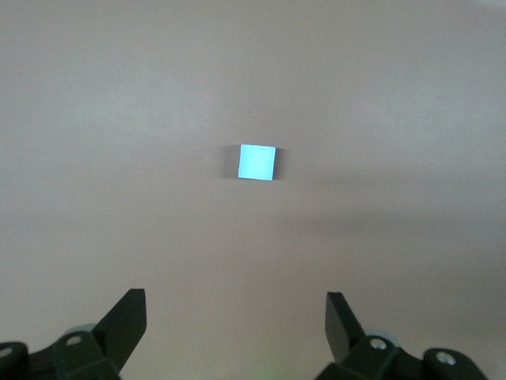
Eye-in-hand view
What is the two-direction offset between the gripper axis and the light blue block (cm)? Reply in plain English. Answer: To point right at the light blue block, I need to shift 1.3 cm to the right and 9.1 cm up.
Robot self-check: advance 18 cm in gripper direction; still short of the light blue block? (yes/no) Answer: Yes
